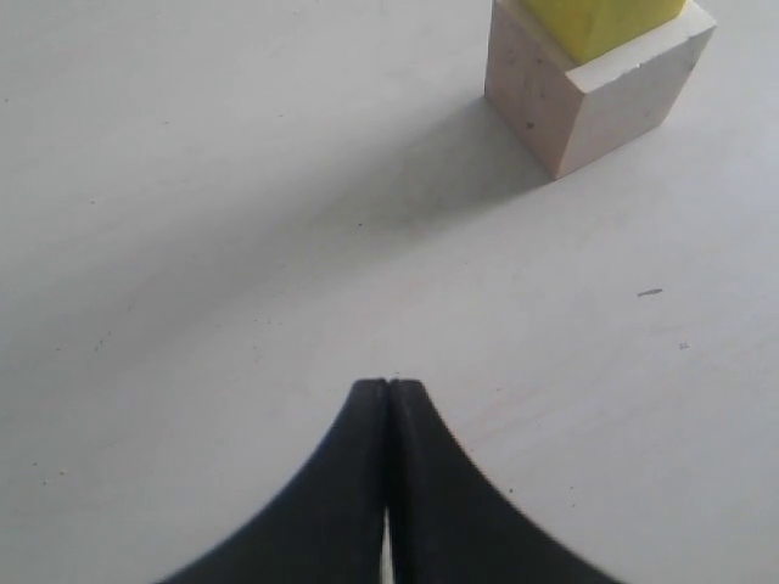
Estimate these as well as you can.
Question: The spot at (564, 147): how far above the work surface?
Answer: approx. 3.4 centimetres

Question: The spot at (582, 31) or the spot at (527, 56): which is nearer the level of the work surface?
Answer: the spot at (527, 56)

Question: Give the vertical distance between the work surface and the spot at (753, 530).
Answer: approx. 0.0 centimetres

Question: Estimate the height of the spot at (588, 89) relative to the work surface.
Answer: approx. 8.0 centimetres

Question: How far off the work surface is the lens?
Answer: approx. 31.8 centimetres

